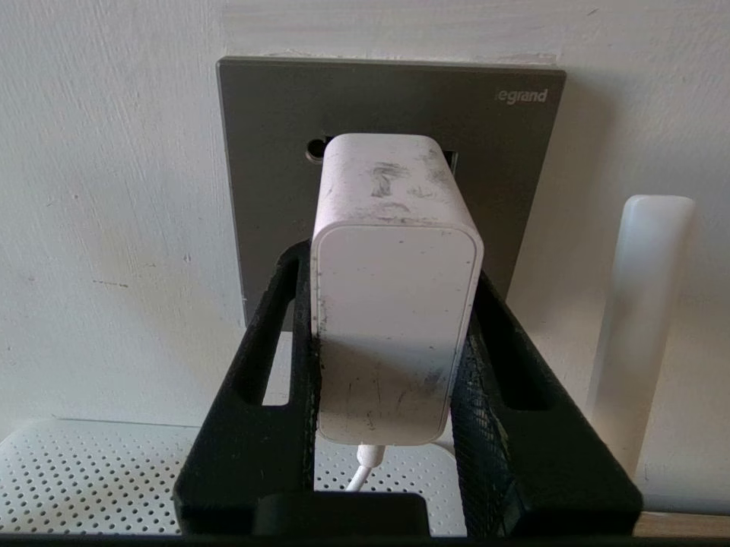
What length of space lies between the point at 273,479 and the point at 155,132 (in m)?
0.122

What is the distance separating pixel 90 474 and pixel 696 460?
277 millimetres

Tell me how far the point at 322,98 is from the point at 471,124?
0.042 metres

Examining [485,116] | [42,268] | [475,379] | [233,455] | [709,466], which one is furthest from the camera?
[709,466]

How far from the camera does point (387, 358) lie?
102mm

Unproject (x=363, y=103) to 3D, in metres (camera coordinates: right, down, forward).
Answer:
(-0.001, -0.047, 0.138)

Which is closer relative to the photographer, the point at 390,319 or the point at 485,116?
the point at 390,319

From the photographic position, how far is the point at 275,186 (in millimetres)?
150

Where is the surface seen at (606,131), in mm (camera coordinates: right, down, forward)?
(72, -43, 154)

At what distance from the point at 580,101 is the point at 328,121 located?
74 mm

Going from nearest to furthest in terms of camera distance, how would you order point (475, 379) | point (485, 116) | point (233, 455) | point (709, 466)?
point (233, 455) < point (475, 379) < point (485, 116) < point (709, 466)

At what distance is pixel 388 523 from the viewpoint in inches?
2.43

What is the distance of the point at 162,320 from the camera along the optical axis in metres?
0.193

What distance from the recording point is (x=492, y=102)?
0.447ft

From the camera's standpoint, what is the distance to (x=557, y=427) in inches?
3.00

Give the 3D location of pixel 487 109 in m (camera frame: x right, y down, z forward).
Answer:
(0.033, -0.045, 0.138)

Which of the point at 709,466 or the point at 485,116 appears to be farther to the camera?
the point at 709,466

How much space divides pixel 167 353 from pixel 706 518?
0.860 ft

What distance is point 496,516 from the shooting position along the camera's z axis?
75 mm

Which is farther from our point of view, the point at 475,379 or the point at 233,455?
the point at 475,379

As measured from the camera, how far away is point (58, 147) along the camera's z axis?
15.3 cm

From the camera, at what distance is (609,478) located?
0.227 ft

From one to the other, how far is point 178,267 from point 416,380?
11.1 cm
